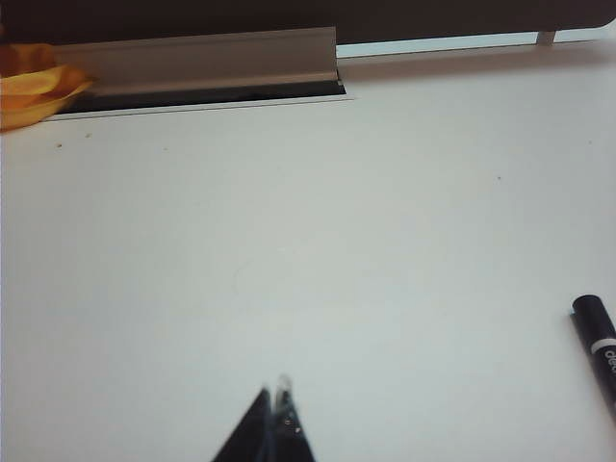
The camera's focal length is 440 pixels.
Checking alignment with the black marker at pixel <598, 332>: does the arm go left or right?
Right.
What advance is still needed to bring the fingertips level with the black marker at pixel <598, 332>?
Approximately 10.9 centimetres.
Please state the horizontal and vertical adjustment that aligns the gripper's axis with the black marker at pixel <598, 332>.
15.3 centimetres to the right; 7.5 centimetres down.
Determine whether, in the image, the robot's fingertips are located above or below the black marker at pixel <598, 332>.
Below.
